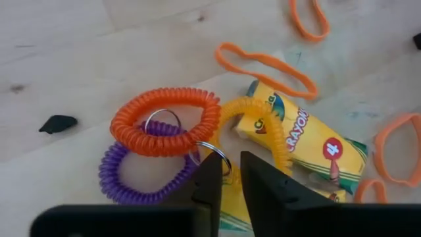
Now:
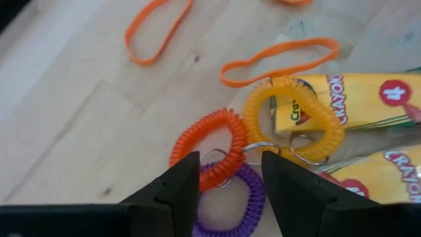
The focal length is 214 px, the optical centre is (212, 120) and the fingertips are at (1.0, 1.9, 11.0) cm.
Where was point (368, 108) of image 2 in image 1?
[311, 150]
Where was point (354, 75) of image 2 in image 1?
[316, 120]
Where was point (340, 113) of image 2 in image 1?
[292, 142]
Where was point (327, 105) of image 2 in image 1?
[287, 130]
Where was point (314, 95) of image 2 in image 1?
[282, 117]
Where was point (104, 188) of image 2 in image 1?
[16, 83]
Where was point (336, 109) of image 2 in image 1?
[291, 137]
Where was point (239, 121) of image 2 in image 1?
[216, 107]
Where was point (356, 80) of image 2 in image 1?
[316, 124]
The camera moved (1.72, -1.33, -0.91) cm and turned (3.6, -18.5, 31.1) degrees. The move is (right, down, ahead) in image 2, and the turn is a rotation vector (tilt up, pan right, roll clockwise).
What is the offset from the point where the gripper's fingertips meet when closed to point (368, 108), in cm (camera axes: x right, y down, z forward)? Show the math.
Match in image 1: (311, 150)
Lens distortion: small
Corrected for the turn = (311, 150) rotated by (-3.6, 18.5, -31.1) degrees = (417, 81)
Parallax in x = 417 − 368 = 49 px
Pixels from centre = 417 − 212 = 205 px
Depth = (focal length × move right − pixels from centre × move ahead) / parallax = (214 × 1.72 − 205 × (-0.91)) / 49 = (368.08 − (-186.55)) / 49 = 554.63 / 49 = 11.3 cm
Right of the camera ≈ 8.4 cm
Down from the camera ≈ -0.7 cm
From the fingertips = (right, down, depth) − fingertips = (8.4, -0.7, 11.3) − (1.0, 1.9, 11.0) = (7.4, -2.6, 0.3) cm
Between the fingers? no
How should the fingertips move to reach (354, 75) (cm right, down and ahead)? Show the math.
Match in image 1: (316, 120)
Lens distortion: small
Corrected for the turn = (316, 120) rotated by (-3.6, 18.5, -31.1) degrees = (400, 47)
Parallax in x = 400 − 354 = 46 px
Pixels from centre = 400 − 212 = 188 px
Depth = (focal length × move right − pixels from centre × move ahead) / parallax = (214 × 1.72 − 188 × (-0.91)) / 46 = (368.08 − (-171.08)) / 46 = 539.16 / 46 = 11.7 cm
Right of the camera = (x − centre x) × depth / focal length = (354 − 212) × 11.7 / 214 = 7.8 cm
Down from the camera = (y − centre y) × depth / focal length = (75 − 120) × 11.7 / 214 = -2.5 cm
From the fingertips = (right, down, depth) − fingertips = (7.8, -2.5, 11.7) − (1.0, 1.9, 11.0) = (6.8, -4.4, 0.7) cm
Between the fingers? no
